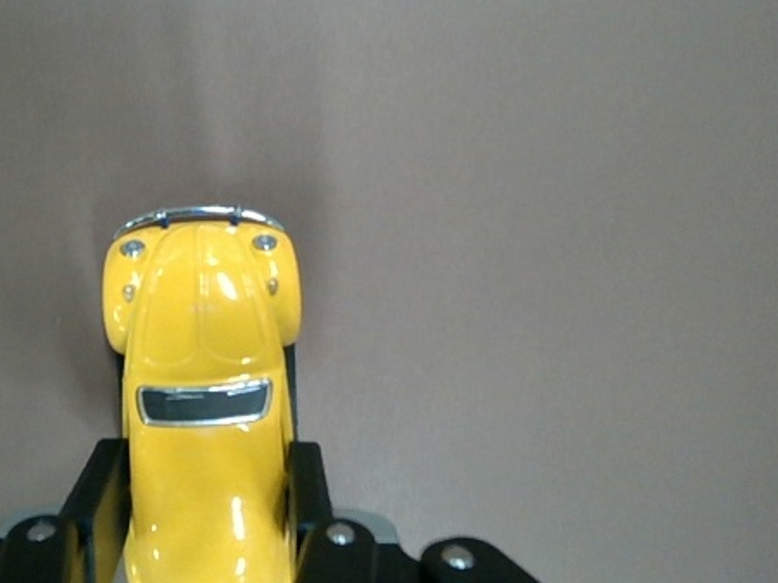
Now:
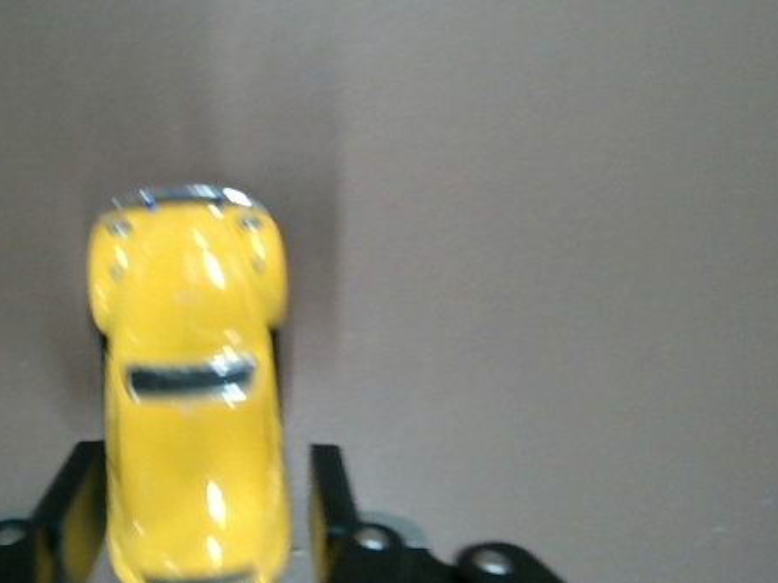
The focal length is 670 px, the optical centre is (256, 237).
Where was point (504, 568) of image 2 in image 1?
on the gripper
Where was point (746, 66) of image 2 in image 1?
[712, 403]
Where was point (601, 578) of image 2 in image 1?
out of view
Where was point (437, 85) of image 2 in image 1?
[416, 459]
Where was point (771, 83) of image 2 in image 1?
[738, 416]
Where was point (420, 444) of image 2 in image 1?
out of view
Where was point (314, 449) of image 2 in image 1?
on the gripper
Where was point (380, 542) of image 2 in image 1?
on the gripper
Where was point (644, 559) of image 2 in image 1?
out of view
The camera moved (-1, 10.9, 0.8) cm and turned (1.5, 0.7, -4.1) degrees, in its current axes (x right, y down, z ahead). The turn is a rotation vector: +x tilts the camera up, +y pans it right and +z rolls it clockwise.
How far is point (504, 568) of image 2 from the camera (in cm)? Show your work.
Match in image 1: it moves with the camera, so can't triangulate
Depth ≈ 10.4 cm
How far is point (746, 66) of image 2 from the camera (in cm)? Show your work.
Match in image 1: (712, 403)
Lens distortion: small
Without the rotation = (712, 403) rotated by (-1.5, -0.7, 4.1) degrees = (690, 452)
Shift in y = 452 − 66 = 386 px
Pixels from centre = 452 − 237 = 215 px
Depth = (focal length × move down − pixels from centre × move ahead) / shift = (670 × 10.9 − 215 × 0.8) / 386 = (7303 − 172) / 386 = 7131 / 386 = 18.5 cm
